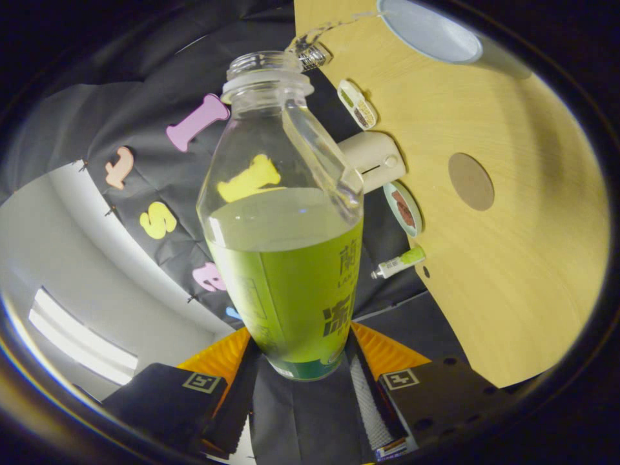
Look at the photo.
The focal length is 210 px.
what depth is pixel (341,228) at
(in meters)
about 0.068 m
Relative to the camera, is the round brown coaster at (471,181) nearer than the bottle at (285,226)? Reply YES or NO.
NO
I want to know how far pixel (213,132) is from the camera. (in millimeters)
about 657 mm
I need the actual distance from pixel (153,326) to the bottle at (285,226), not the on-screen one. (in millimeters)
about 1812 mm
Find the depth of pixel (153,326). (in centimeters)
about 110.6 cm
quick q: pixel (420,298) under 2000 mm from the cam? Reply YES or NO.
YES
